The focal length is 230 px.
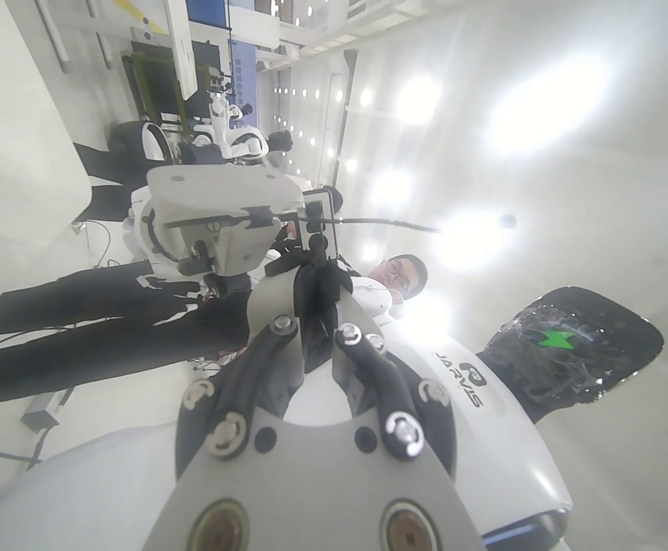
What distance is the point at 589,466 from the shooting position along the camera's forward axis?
2.658m

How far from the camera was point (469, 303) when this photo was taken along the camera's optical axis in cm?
363.2

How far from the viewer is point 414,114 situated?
403.0 cm

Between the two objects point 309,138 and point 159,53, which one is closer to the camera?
point 159,53

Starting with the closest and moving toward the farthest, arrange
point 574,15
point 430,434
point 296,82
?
point 430,434, point 574,15, point 296,82

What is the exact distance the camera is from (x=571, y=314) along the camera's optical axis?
39.6 cm

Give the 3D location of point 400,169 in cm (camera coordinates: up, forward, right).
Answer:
(197.2, 439.3, 148.8)

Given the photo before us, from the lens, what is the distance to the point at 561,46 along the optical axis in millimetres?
2590

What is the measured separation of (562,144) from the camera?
8.827 feet

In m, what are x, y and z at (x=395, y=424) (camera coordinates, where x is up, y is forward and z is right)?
(-0.039, 0.060, 0.019)

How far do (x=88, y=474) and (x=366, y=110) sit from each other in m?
5.930

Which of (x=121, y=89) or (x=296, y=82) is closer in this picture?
(x=121, y=89)

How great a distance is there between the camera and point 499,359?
1.349ft

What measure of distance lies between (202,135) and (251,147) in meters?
0.451

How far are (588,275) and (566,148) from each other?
4.854 feet

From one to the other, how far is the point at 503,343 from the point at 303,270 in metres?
0.471

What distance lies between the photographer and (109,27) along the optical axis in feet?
4.374
